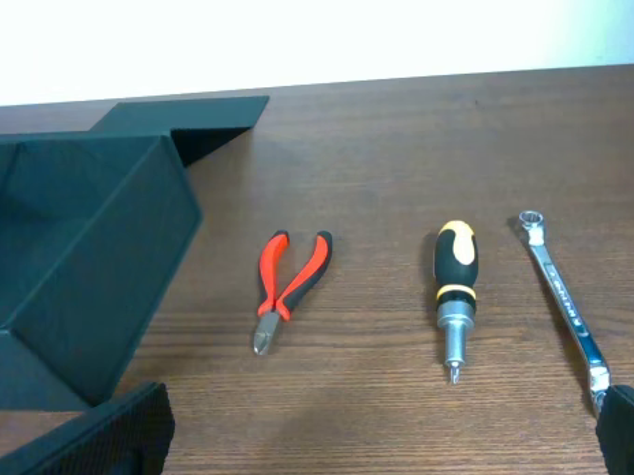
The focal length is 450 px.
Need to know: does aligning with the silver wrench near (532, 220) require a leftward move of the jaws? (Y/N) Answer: N
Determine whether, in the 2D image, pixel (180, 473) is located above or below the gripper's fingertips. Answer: below
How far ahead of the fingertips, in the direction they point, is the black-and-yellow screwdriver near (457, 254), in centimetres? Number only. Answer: 19.1
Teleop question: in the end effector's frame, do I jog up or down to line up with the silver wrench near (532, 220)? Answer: down
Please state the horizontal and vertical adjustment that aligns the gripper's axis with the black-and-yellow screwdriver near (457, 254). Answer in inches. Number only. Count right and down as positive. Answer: 1.8, 2.2
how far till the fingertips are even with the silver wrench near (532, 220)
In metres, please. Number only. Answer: 0.253
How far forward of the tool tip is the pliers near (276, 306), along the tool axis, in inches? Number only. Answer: 6.9
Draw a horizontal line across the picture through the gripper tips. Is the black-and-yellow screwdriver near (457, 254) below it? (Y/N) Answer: N
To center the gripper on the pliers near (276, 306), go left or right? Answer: left
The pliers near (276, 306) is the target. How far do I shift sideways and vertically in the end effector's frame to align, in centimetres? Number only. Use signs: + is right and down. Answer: -7.1, 8.7
